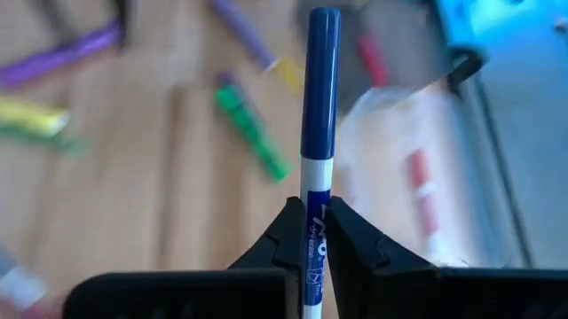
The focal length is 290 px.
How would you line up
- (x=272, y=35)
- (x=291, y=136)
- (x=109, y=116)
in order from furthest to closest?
(x=272, y=35) → (x=291, y=136) → (x=109, y=116)

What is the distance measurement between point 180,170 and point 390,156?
0.841 ft

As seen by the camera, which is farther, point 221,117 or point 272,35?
point 272,35

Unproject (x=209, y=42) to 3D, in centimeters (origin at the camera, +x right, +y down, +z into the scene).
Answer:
(-9.6, -14.2, 34.7)

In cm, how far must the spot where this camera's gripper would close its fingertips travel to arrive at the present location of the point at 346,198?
23.4

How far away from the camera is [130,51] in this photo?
313mm

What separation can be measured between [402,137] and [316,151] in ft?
1.09

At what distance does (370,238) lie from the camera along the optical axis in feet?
0.23

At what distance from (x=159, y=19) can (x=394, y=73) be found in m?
0.32

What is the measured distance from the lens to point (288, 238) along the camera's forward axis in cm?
7.2

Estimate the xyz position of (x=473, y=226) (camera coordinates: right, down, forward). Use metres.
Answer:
(0.247, 0.088, 0.382)

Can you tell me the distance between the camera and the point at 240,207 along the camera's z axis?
0.30 metres

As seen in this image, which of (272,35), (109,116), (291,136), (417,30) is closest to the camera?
(109,116)

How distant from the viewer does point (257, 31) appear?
0.37 m

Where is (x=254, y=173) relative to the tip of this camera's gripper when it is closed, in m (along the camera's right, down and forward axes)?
(-0.048, -0.005, 0.205)

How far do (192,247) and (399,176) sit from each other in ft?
0.85

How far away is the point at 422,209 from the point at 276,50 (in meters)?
0.28

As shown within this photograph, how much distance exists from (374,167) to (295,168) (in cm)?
10.4

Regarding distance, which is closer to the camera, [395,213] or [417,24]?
[395,213]

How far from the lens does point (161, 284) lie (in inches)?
1.38

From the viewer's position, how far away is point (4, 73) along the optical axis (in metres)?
0.26

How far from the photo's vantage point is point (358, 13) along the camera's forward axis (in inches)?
17.44

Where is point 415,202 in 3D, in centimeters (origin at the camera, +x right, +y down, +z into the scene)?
(16.2, 5.3, 36.5)

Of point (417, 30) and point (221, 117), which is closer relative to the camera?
point (221, 117)

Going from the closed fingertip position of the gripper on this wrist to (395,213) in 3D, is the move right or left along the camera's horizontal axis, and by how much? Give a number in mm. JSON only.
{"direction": "right", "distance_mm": 120}

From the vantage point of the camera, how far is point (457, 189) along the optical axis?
0.39 m

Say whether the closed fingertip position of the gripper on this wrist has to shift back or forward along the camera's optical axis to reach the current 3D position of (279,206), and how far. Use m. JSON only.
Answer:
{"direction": "forward", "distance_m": 0.203}
